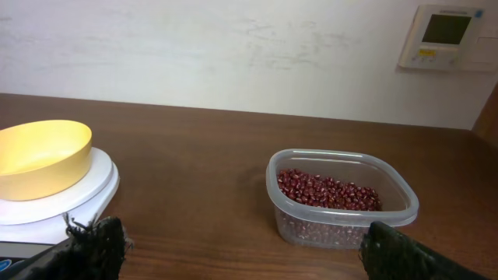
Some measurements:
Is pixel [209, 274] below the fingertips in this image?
yes
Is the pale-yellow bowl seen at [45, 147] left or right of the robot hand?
left
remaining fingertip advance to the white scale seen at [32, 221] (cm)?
12.9
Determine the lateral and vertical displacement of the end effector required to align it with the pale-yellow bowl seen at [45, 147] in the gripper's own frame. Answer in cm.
left: 26.8 / down: 7.6
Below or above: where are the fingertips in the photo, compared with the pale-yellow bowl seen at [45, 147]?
below
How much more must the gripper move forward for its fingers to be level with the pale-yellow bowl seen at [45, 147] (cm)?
22.3
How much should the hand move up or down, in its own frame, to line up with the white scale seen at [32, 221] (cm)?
down: 11.5
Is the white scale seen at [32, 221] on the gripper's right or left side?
left
